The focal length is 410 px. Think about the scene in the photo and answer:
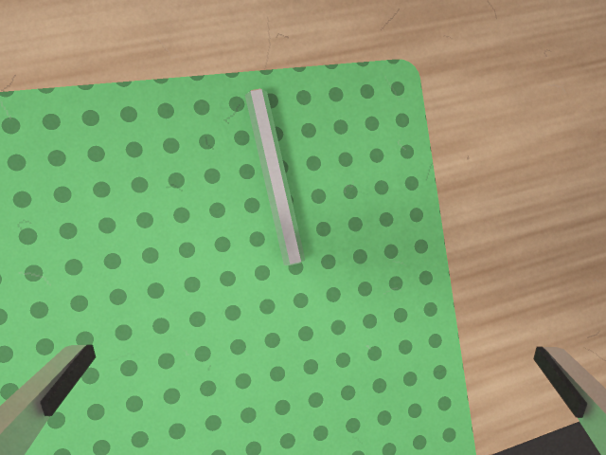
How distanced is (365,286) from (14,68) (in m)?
0.174

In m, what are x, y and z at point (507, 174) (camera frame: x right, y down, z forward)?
(0.102, -0.026, 0.197)

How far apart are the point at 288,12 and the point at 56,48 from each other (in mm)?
99

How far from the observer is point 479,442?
0.193 m

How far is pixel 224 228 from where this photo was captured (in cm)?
18.0

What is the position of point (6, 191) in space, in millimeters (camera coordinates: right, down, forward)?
(-120, -15, 169)

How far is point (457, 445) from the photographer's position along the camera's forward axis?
191mm

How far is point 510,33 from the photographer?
0.199m

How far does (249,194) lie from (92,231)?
67 millimetres

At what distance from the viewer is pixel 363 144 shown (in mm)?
188

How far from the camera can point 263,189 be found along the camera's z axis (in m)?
0.182

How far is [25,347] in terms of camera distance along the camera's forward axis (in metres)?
0.169

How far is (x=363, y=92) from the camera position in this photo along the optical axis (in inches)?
7.43

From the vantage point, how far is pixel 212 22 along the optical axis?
0.181m

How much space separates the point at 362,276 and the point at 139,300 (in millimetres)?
98

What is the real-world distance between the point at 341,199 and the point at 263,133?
0.046 m

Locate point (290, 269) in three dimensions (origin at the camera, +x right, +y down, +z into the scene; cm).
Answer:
(-0.5, 1.9, 18.3)
